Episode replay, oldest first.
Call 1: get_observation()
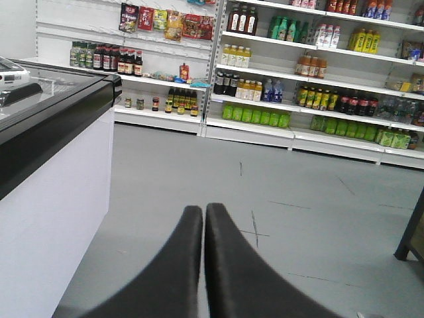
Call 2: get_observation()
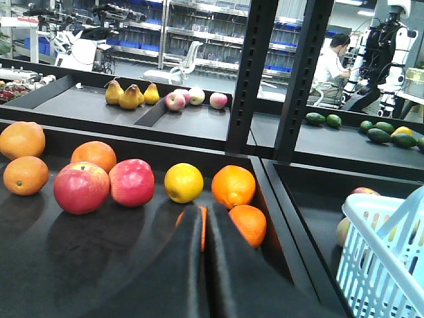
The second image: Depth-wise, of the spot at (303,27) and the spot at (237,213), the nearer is the spot at (237,213).
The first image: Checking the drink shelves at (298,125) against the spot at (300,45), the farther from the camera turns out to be the drink shelves at (298,125).
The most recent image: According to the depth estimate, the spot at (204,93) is 5.3 feet from the camera.
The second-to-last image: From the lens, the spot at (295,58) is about 11.4 feet away.
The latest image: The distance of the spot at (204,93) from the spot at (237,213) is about 3.6 feet.
